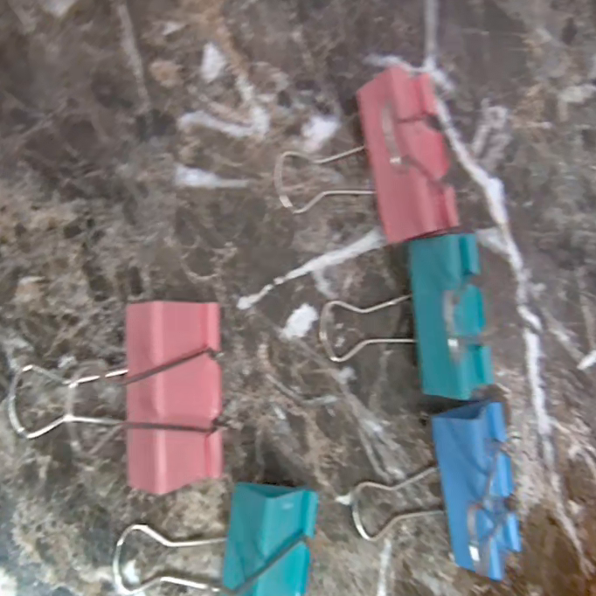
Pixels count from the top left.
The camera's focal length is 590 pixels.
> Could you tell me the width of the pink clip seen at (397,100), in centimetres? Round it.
Approx. 3 cm.
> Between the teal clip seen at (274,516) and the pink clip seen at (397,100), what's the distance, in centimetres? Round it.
Approx. 13 cm.
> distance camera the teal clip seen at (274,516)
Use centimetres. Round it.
Approx. 17 cm.
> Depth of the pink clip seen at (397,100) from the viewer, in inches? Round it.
Approx. 7 in.
